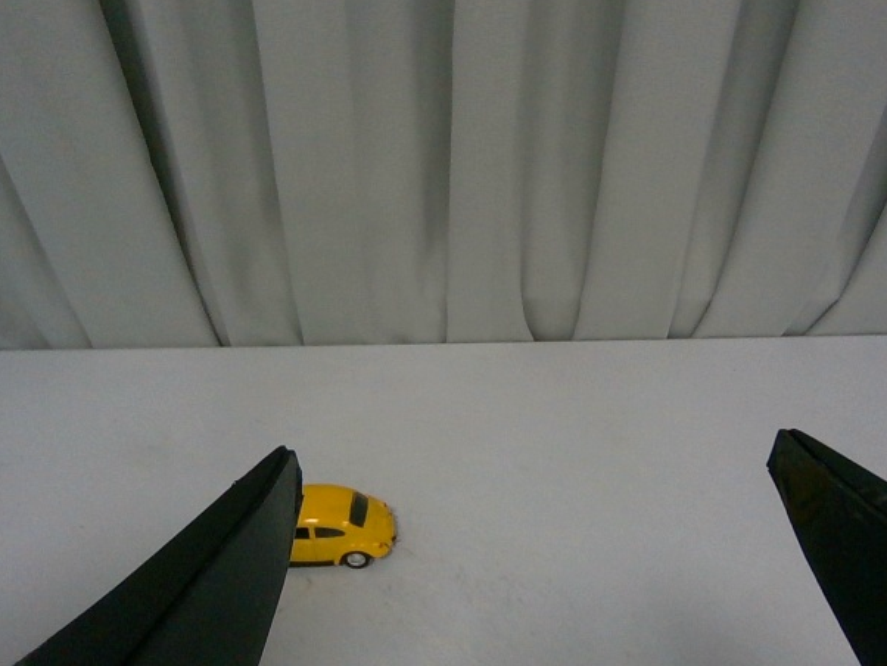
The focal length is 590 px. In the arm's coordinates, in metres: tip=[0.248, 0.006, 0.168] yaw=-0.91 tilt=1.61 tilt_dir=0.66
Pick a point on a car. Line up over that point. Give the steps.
Car: pixel (346, 529)
Going straight down, the gripper lands: below the image
Offset right in the image ≈ -0.083 m
Offset up in the image ≈ 0.178 m
Image right, in the arm's axes = (cos(yaw), sin(yaw)) = (cos(-0.91), sin(-0.91)) = (0.614, -0.790)
Image up, in the arm's axes = (-sin(yaw), cos(yaw)) = (0.790, 0.614)
Move = offset right × image right + offset up × image up = -0.083 × (0.614, -0.790) + 0.178 × (0.790, 0.614) = (0.090, 0.175) m
Target = tip + move = (0.248, 0.006) + (0.090, 0.175) = (0.338, 0.181) m
Distance to move = √(0.090² + 0.175²) = 0.197 m
Lined up to begin with (within 0.02 m)? 0.197 ≥ 0.02, so no
